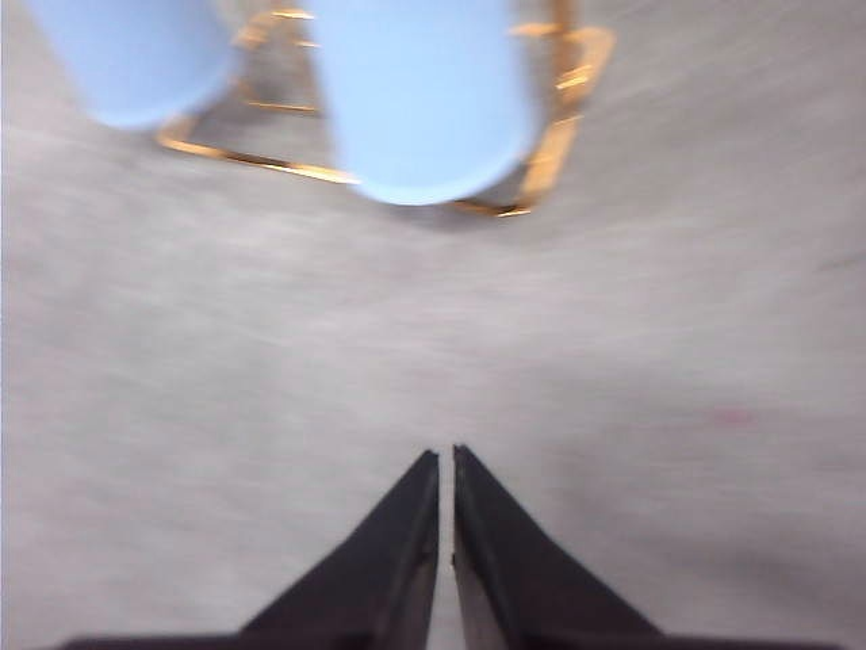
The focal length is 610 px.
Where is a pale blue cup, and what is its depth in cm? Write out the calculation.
Location: (145, 61)
Edge pixels: (64, 64), (237, 64)
Apparent size = 237 - 64 = 173 px
Physical size: about 8.3 cm
Depth = focal length * physical size / apparent size = 610 * 8.3 / 173 = 29.3 cm
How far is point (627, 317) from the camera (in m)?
0.247
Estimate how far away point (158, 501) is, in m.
0.237
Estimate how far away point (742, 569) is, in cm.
19.4
